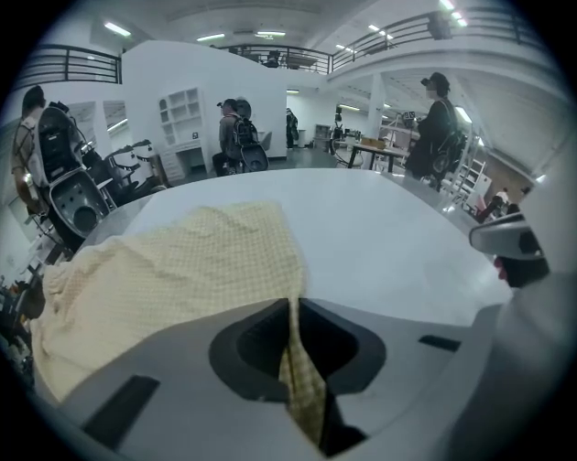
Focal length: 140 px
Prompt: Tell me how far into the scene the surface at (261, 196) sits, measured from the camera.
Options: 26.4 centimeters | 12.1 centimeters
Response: 26.4 centimeters

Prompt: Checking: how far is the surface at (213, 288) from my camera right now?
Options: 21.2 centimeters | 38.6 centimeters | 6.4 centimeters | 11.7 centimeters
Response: 11.7 centimeters

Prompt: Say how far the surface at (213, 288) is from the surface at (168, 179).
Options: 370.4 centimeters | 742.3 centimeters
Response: 370.4 centimeters

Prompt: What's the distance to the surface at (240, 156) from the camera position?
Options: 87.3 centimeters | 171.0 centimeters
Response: 171.0 centimeters

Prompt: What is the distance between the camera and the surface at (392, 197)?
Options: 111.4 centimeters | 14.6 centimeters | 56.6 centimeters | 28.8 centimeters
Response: 28.8 centimeters

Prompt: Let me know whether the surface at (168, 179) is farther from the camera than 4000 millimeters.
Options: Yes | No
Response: No

